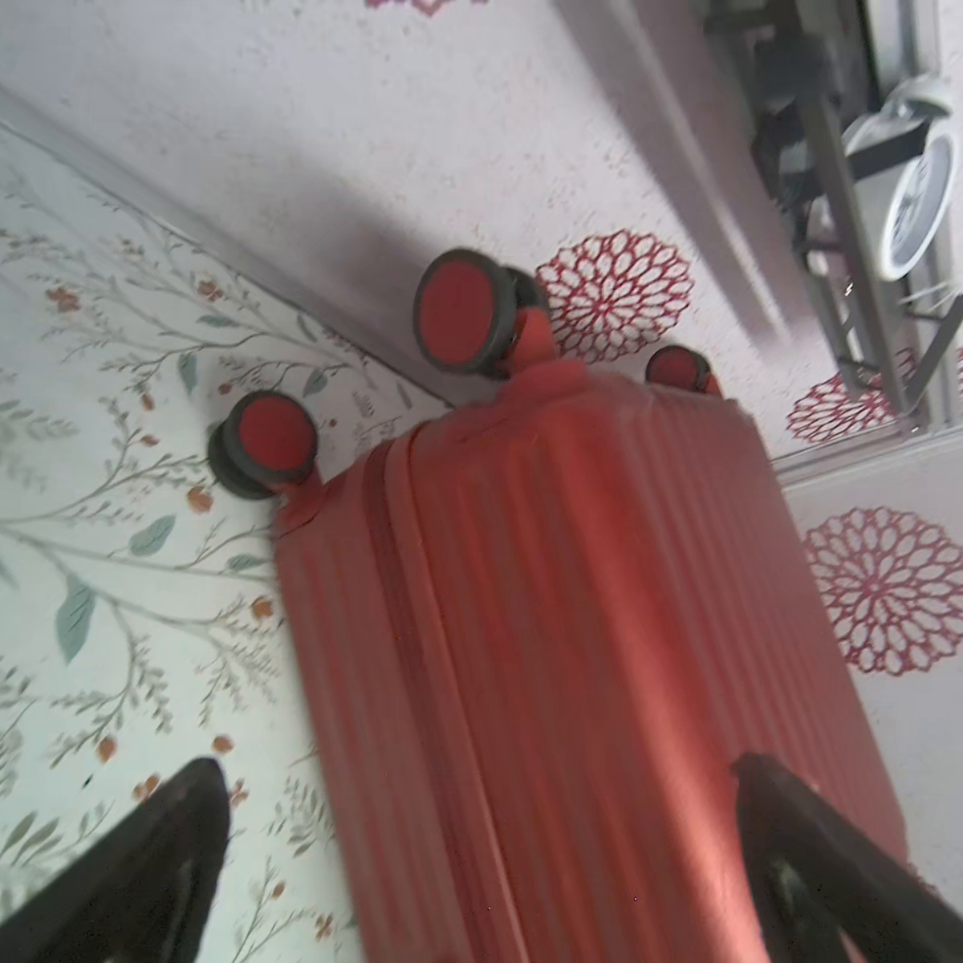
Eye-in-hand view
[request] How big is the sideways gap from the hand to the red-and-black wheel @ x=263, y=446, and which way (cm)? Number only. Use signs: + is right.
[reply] -13.8
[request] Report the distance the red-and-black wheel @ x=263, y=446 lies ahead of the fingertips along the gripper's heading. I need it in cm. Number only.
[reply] 23.2
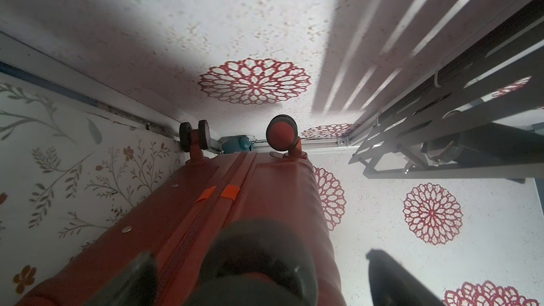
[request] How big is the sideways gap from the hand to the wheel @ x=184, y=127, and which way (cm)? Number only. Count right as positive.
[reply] -15.0
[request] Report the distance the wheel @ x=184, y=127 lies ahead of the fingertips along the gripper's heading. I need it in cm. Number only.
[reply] 31.0
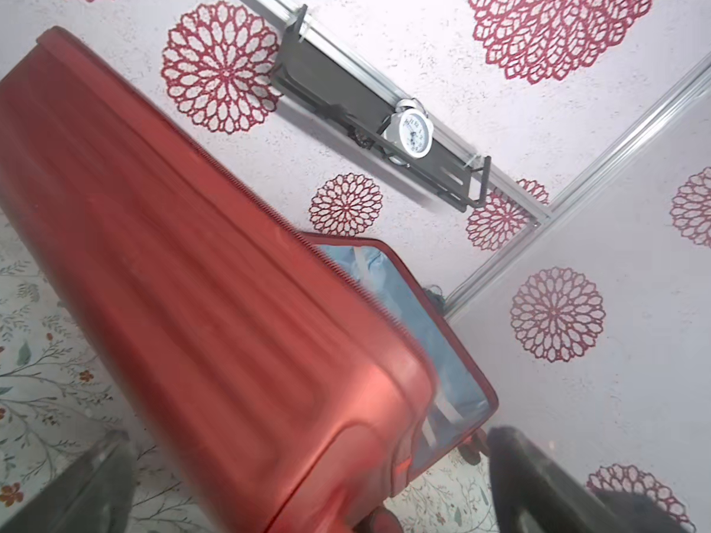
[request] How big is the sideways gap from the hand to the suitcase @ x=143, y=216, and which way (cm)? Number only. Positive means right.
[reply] -10.1
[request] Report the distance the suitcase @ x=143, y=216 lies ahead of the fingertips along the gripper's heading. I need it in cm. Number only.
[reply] 14.1
